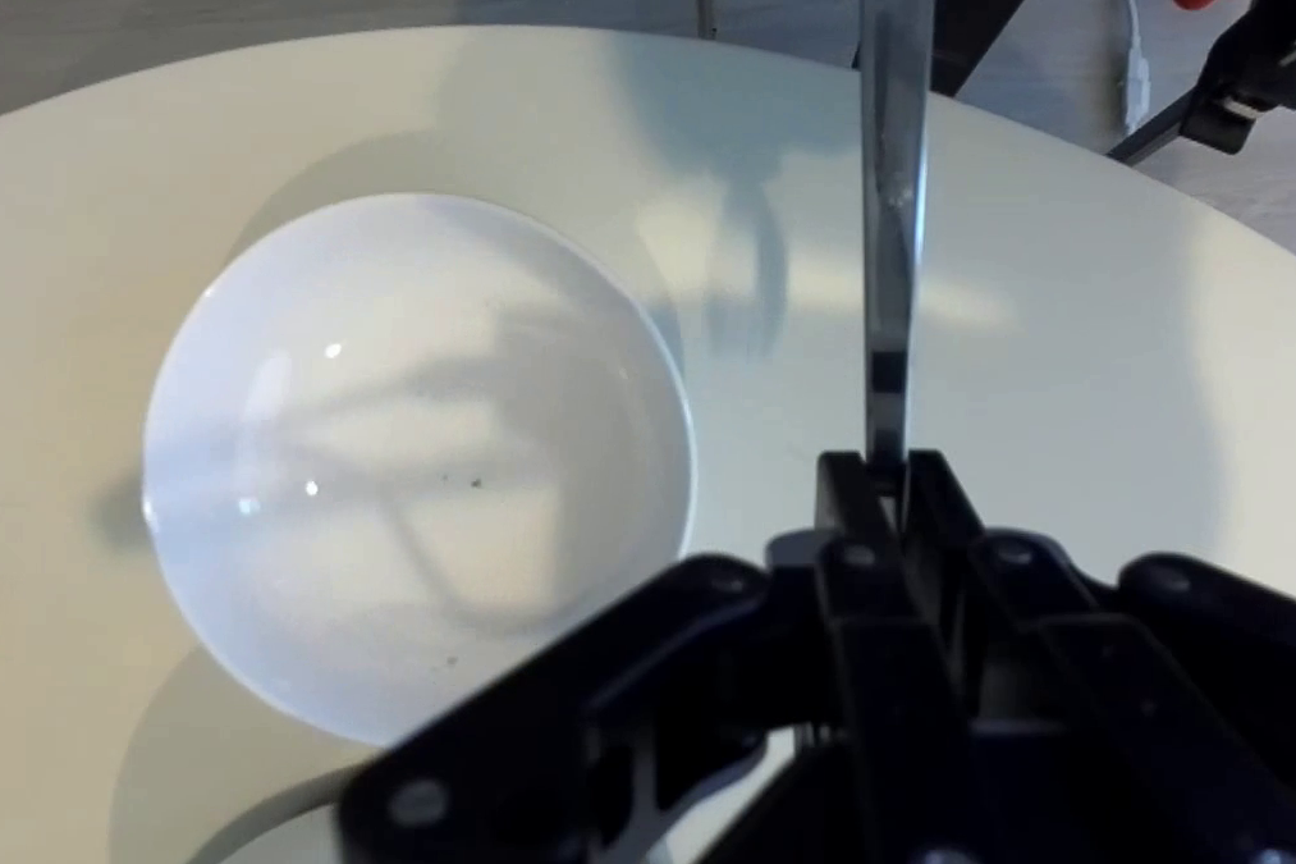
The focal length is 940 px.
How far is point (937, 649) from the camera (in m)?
0.100
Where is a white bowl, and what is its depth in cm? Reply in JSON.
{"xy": [420, 462], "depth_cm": 34.3}
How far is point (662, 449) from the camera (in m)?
0.320
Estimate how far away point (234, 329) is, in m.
0.314
